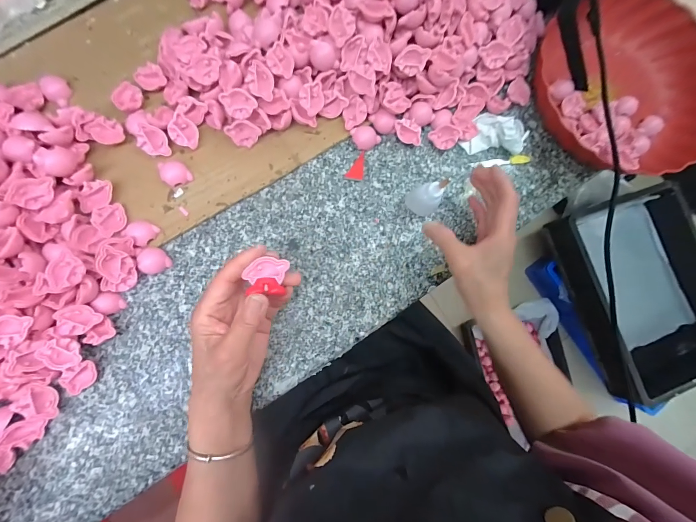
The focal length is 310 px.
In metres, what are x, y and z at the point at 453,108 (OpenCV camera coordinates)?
(0.134, -0.193, 0.397)

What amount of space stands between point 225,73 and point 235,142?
0.07 meters

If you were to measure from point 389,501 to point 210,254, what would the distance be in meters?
0.28

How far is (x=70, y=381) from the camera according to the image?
0.31 m

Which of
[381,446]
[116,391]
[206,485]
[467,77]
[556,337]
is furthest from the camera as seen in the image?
[556,337]

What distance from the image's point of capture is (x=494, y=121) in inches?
15.25

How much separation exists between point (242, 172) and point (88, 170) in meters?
0.15

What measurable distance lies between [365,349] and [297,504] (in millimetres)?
256

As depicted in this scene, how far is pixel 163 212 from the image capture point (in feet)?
1.12

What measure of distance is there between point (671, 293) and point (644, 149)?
3.515 feet

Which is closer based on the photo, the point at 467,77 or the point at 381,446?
the point at 381,446

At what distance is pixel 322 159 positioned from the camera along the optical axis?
14.80 inches

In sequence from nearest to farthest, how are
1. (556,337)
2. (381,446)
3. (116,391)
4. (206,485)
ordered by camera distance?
(381,446) → (206,485) → (116,391) → (556,337)

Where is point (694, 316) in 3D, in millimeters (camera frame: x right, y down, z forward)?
(1219, 195, 1100)

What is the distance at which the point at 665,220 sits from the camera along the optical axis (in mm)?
1116

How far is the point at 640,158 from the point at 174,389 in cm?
64.5

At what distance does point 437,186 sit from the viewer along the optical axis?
0.32 meters

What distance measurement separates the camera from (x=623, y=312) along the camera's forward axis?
51.86 inches

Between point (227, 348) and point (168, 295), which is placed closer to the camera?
point (227, 348)

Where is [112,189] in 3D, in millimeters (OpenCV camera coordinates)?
(-249, -75, 330)

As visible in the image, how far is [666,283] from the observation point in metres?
1.14

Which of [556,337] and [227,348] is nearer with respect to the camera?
[227,348]

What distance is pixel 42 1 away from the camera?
1.076 feet
